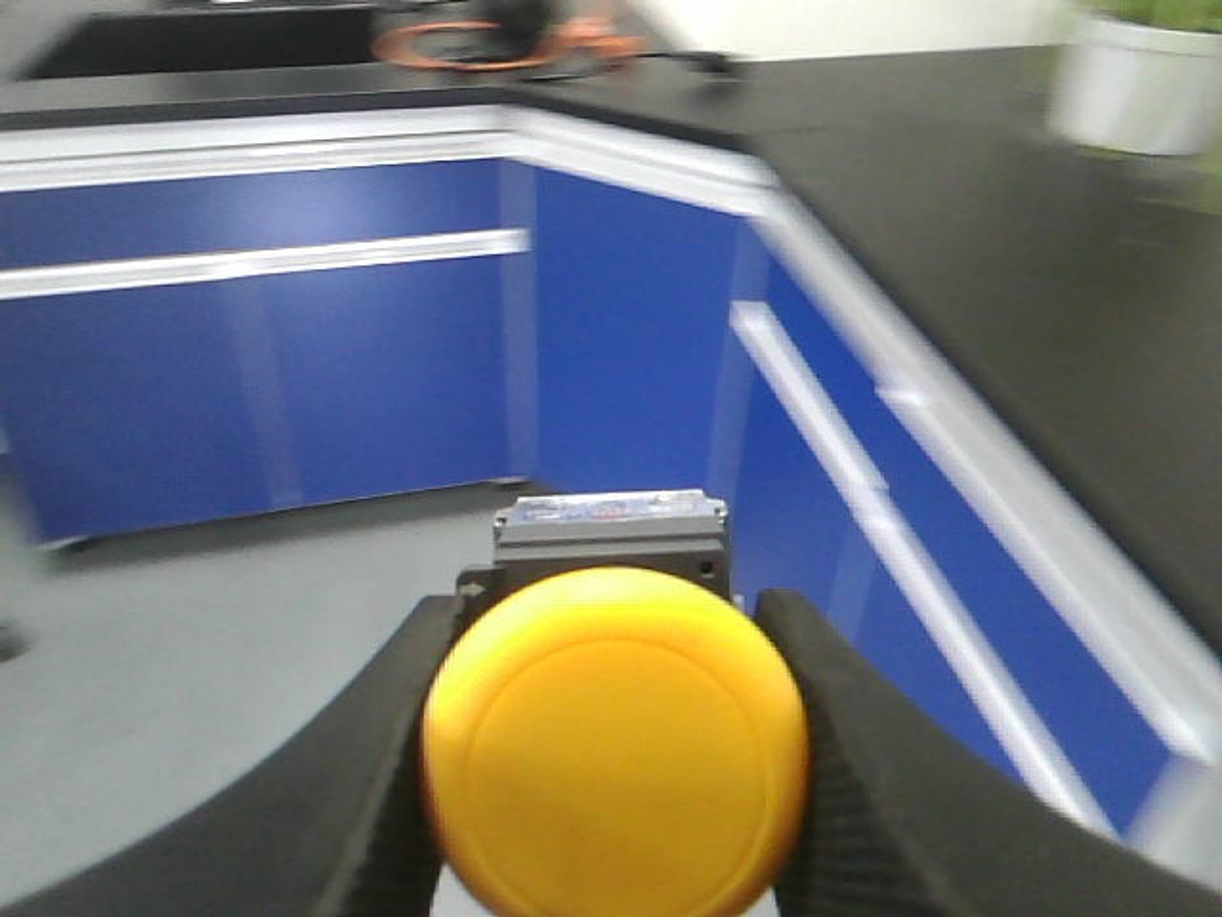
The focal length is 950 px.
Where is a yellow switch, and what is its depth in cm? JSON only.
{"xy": [611, 736], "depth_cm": 8.9}
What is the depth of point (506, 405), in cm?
163.0
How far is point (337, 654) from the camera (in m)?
1.54
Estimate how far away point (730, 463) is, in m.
1.46
